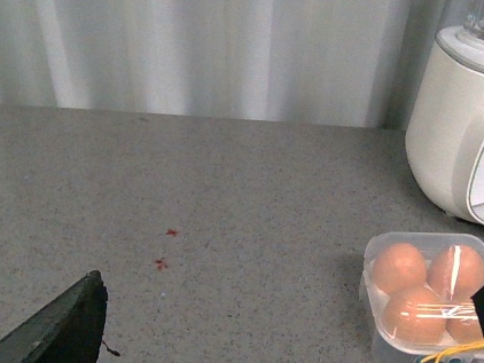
Is the box at column 401, row 340 beyond where the jaws end up after a 300 millimetres advance along their pointing direction? Return a boolean.
false
Say the move that gets the fingers lined up with the box at column 401, row 340. (in mm)
Needs 98 millimetres right and 180 millimetres down to point at the box at column 401, row 340.
